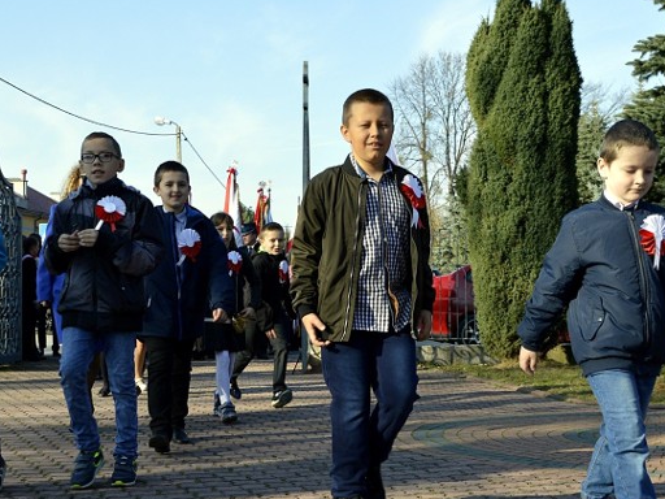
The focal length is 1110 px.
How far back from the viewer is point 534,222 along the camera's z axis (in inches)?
705

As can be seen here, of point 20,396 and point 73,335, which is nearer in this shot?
point 73,335

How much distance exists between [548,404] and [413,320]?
674 cm

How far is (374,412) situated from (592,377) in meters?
1.15

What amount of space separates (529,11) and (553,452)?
38.0 feet

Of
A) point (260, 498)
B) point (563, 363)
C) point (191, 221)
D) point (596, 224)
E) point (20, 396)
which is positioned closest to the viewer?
point (596, 224)

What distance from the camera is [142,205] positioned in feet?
21.6

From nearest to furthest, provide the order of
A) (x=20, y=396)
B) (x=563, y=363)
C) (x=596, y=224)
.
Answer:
(x=596, y=224)
(x=20, y=396)
(x=563, y=363)

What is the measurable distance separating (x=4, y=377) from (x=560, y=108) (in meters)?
9.57

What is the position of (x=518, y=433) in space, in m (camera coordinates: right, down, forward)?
(1.55, 1.53, 9.25)

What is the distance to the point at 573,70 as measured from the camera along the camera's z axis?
1823 centimetres

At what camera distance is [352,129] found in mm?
5448

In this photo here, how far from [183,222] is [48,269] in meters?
1.89

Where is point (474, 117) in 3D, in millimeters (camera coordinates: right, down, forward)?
(2433, -2254, 19205)

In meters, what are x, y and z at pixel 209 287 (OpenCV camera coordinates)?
(-0.91, 0.28, 8.18)

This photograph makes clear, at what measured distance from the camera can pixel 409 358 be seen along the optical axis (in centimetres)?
537

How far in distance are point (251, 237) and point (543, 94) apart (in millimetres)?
6134

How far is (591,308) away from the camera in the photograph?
16.0 ft

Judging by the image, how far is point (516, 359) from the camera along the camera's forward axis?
1790 centimetres

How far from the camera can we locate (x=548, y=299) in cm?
496

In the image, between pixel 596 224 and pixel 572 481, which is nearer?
pixel 596 224

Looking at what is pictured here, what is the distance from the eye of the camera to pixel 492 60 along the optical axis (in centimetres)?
1864

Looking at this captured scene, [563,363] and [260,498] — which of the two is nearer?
[260,498]
